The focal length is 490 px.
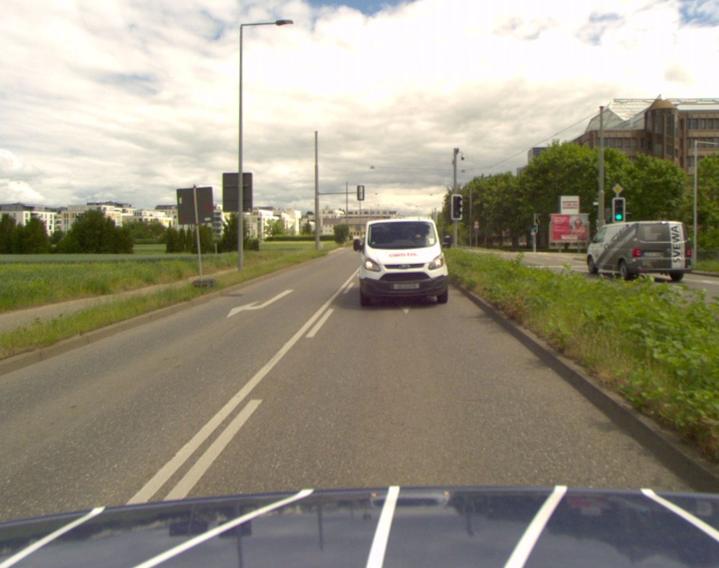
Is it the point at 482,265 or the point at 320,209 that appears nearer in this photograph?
the point at 482,265

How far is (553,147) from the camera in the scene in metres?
63.4

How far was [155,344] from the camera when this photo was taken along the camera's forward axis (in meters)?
8.50

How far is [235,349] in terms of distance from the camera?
25.9 feet

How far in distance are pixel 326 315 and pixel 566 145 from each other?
60.9 metres

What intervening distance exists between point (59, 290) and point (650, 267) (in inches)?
818

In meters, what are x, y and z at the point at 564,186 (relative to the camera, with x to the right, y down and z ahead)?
(26.40, -12.49, 60.30)

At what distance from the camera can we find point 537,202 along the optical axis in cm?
6142

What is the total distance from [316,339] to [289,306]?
156 inches

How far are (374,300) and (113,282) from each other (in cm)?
1634

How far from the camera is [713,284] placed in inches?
607

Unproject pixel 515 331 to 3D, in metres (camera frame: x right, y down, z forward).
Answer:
(2.51, 0.73, 7.75)

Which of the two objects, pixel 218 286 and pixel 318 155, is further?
pixel 318 155

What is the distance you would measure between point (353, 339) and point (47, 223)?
210 feet

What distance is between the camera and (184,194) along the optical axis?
1372cm

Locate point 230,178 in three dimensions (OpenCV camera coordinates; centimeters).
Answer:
(-506, -427, 1993)

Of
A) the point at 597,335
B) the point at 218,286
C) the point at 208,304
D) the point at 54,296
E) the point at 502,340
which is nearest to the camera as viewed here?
the point at 597,335

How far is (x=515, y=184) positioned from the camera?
218ft

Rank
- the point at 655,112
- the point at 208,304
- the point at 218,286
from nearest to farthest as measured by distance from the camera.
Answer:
1. the point at 208,304
2. the point at 218,286
3. the point at 655,112

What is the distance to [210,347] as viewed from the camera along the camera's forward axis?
26.4 feet

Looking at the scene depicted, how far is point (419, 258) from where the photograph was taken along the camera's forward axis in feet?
36.5

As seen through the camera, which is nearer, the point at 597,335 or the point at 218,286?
the point at 597,335

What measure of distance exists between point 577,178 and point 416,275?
5418cm
